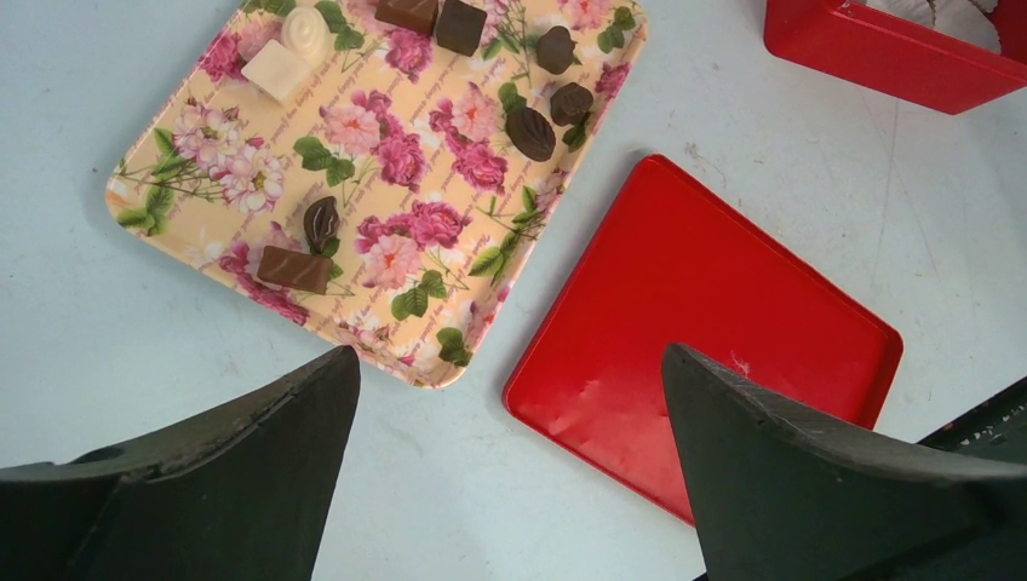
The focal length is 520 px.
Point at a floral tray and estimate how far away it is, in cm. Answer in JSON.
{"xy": [145, 200], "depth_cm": 28.2}
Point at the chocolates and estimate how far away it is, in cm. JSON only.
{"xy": [531, 133], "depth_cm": 33.0}
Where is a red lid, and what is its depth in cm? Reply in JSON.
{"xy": [703, 327], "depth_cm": 35.6}
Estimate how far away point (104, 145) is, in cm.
28.3
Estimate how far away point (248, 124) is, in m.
0.30
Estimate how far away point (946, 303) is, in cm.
41.5
